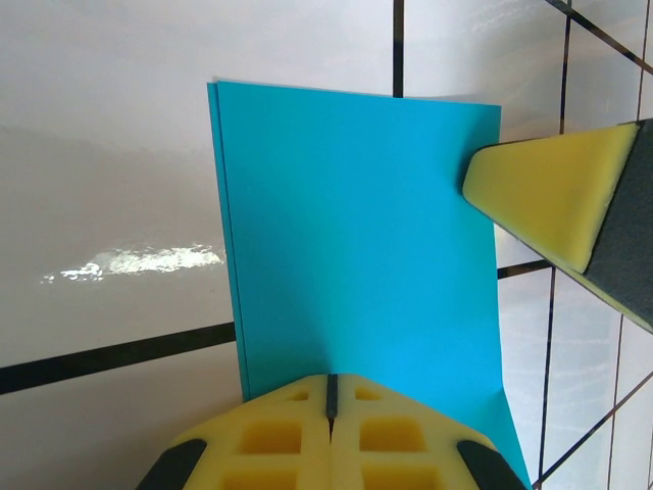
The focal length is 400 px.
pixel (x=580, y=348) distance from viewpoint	20 centimeters
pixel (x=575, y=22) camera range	16 centimeters
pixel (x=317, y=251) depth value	9 centimeters
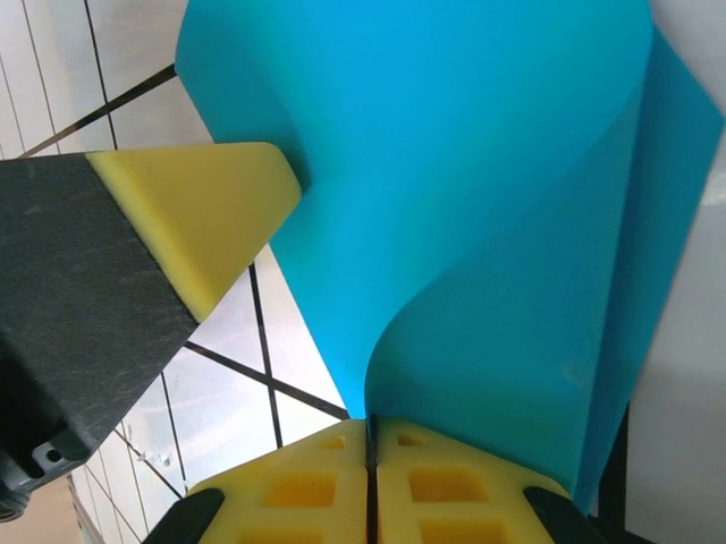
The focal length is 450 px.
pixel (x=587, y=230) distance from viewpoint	6 centimeters
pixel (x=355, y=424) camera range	9 centimeters
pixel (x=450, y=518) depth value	6 centimeters
